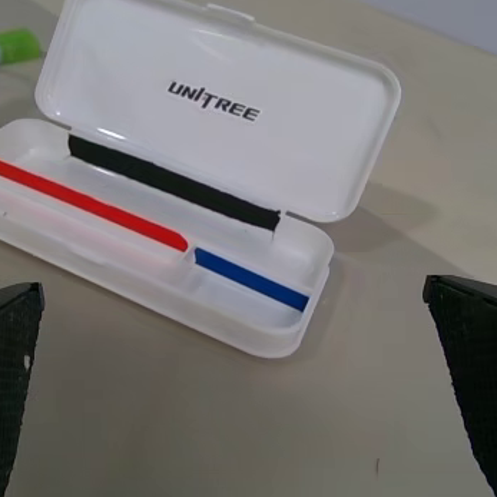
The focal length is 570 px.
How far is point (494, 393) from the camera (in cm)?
7.9
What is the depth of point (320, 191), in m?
0.259
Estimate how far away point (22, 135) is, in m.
0.320
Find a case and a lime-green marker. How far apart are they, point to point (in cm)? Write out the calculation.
Case: at (271, 116), depth ≈ 26.3 cm
Lime-green marker: at (13, 45), depth ≈ 41.9 cm
Difference in the image plane ≈ 19.3 cm
Depth difference = 41.9 − 26.3 = 15.6 cm
Distance = √(difference in the image plane² + depth difference²) = √(19.3² + 15.6²) = 24.8 cm
